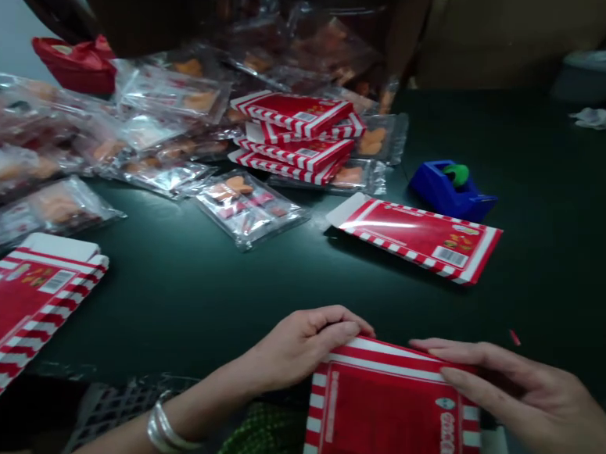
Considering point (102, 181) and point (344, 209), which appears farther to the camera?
point (102, 181)

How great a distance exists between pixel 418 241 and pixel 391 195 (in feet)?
0.659

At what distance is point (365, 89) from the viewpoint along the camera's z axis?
29.42 inches

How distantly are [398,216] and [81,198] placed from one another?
55.4 centimetres

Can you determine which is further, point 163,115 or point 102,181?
point 163,115

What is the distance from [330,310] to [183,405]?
0.498ft

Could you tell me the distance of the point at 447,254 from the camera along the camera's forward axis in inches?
14.04

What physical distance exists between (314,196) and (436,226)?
0.221 m

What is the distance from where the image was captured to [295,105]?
1.711ft

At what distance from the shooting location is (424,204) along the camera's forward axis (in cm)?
48.3

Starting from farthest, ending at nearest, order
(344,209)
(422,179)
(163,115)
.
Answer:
(163,115) > (422,179) > (344,209)

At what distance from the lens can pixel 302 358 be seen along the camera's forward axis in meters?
0.186

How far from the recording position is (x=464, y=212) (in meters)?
0.416

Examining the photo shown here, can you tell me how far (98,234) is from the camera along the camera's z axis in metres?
0.450

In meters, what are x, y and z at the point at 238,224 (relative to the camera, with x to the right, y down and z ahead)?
(-0.115, -0.006, 0.429)

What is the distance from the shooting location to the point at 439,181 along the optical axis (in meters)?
0.449

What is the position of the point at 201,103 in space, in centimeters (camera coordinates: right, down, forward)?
(-21.7, -34.9, 53.7)

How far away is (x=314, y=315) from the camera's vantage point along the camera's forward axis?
0.715 ft

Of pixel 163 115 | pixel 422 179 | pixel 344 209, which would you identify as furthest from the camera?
pixel 163 115

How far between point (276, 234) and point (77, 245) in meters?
0.310

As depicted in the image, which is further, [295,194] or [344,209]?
[295,194]

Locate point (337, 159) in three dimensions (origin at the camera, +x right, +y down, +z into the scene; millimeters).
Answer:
(68, -178, 509)

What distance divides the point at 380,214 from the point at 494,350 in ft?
0.902
